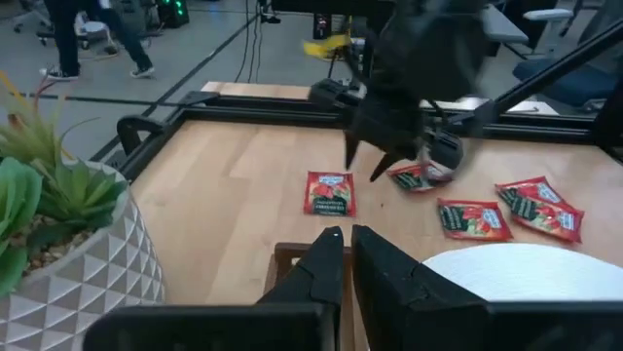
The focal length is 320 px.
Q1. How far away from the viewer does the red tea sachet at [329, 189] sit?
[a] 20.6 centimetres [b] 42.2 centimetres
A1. [b]

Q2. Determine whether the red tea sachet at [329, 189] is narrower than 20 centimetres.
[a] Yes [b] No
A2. [a]

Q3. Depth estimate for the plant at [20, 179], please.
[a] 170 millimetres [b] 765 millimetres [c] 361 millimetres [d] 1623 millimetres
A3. [a]

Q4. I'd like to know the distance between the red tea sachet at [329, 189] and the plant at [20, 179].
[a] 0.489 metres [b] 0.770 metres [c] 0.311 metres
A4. [c]

